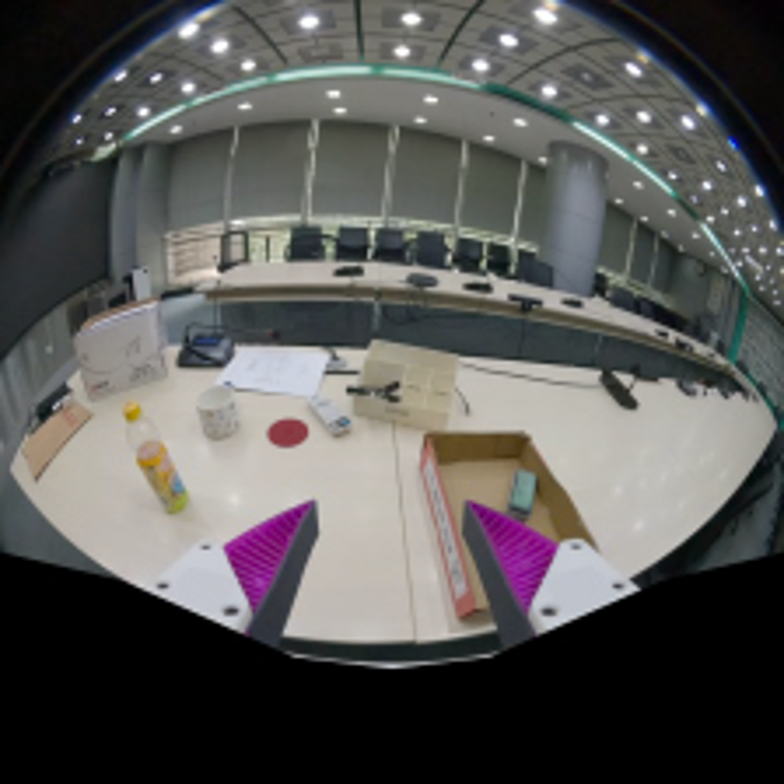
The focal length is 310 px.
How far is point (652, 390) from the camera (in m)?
0.991
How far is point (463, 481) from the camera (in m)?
0.552
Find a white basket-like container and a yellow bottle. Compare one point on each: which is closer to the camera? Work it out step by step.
White basket-like container: pixel (411, 379), depth ≈ 73.0 cm
Yellow bottle: pixel (159, 467), depth ≈ 34.9 cm
Compare the depths: 34.9 < 73.0
Answer: yellow bottle
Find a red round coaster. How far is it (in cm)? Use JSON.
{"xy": [288, 435], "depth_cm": 61.6}
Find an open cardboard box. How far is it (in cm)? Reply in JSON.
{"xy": [495, 484], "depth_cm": 54.6}
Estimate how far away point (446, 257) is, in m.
4.879
